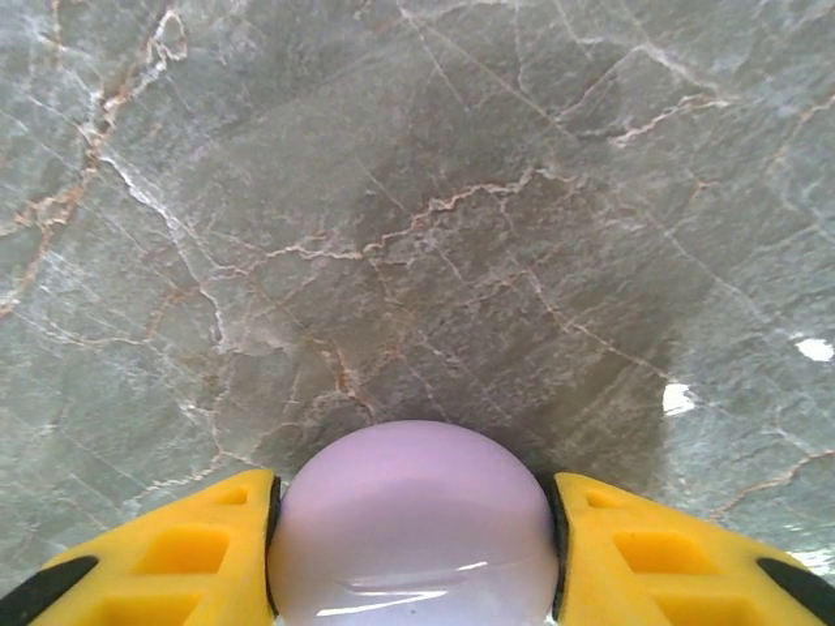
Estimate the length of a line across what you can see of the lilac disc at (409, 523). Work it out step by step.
True size ≈ 3.8 cm
Opposite edges: (278, 523), (551, 523)
Size in pixels = 551 - 278 = 273 px
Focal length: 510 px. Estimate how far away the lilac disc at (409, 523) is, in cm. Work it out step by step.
Distance = focal length * true size / size in pixels = 510 * 3.8 / 273 = 7.1 cm
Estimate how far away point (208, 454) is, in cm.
10.5
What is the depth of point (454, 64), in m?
0.074
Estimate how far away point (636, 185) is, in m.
0.075
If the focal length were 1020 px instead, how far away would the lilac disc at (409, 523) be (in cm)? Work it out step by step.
Distance = focal length * true size / size in pixels = 1020 * 3.8 / 273 = 14.2 cm
